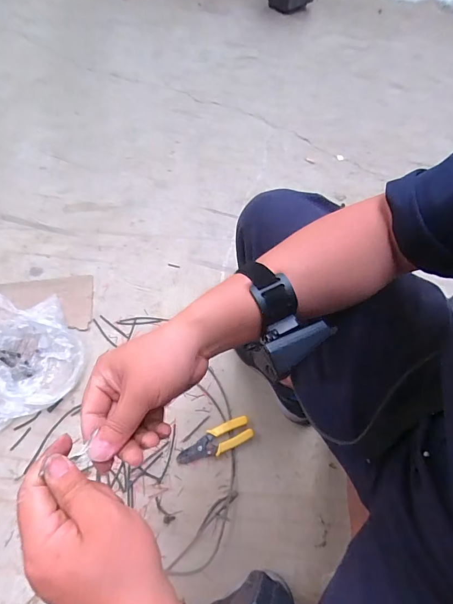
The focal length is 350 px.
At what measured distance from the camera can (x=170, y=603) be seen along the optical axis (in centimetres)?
21.1

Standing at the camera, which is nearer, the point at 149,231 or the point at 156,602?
the point at 156,602

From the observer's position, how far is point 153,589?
0.209 m

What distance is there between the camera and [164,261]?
0.969 metres

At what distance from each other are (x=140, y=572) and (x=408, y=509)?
27.5 cm

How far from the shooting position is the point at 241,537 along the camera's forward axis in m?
0.670

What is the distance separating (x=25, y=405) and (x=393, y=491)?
69.5cm

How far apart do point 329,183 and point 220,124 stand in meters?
0.486

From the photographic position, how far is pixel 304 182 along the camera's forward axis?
1230 millimetres

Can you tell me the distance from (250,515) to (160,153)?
3.692ft

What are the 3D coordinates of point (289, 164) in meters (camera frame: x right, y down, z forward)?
(0.224, -0.497, 1.255)

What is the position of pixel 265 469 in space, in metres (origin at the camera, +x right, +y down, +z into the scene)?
(0.079, 0.344, 0.733)

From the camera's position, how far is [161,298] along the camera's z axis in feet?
2.993

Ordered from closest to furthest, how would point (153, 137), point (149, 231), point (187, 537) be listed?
1. point (187, 537)
2. point (149, 231)
3. point (153, 137)

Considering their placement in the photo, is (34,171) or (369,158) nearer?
(34,171)

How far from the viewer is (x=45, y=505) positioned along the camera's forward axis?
22.7 cm

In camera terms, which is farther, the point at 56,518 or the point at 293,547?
the point at 293,547

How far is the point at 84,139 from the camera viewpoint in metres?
1.258

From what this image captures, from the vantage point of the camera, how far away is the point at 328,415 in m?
0.462

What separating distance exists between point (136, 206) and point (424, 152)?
1.158 m

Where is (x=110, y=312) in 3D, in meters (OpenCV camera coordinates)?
(-0.294, 0.025, 0.877)

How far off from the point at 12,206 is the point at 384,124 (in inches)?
55.77

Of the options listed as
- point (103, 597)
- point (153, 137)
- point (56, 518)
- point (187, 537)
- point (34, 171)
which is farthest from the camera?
point (153, 137)
